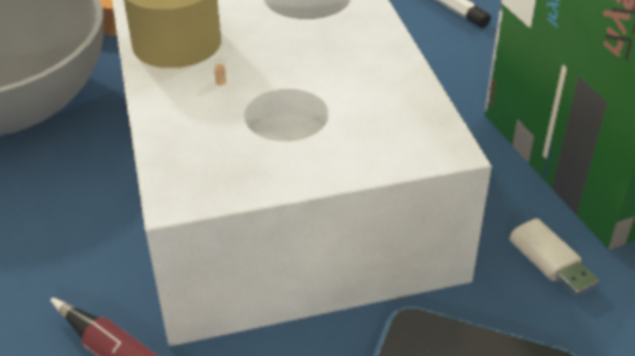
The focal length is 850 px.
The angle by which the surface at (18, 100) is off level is 79°.
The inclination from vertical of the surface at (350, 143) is 90°.
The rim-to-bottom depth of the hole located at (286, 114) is 0.5 inches.
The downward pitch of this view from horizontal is 43°.
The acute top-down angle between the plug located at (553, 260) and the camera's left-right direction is 60°.
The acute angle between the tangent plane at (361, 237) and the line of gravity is 0°.
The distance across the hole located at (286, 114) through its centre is 1.3 inches.
